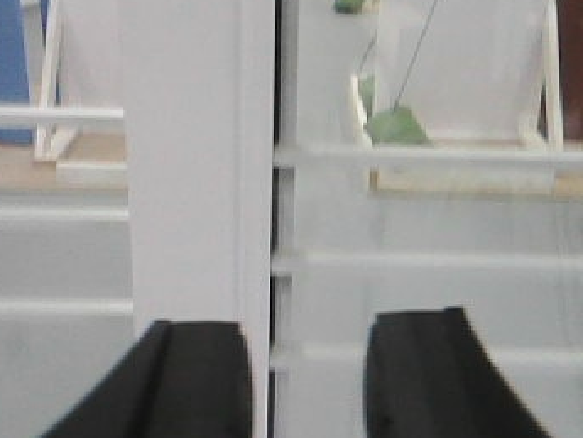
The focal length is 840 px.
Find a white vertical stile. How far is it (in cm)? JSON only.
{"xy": [191, 41], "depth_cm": 44.7}
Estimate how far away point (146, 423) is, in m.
0.090
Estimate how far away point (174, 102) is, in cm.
45.5
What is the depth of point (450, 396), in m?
0.091
